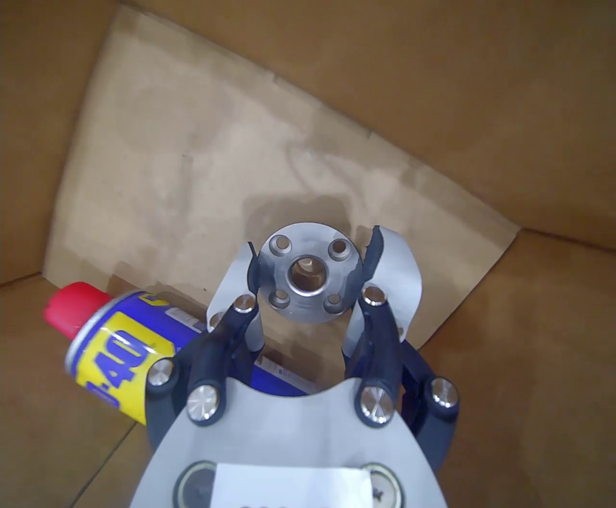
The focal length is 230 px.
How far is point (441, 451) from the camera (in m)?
0.058
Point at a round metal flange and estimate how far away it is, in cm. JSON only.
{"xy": [308, 273], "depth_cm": 11.9}
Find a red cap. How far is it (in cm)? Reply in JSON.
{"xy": [72, 305], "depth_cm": 13.3}
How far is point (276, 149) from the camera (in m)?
0.139
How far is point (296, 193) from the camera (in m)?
0.145
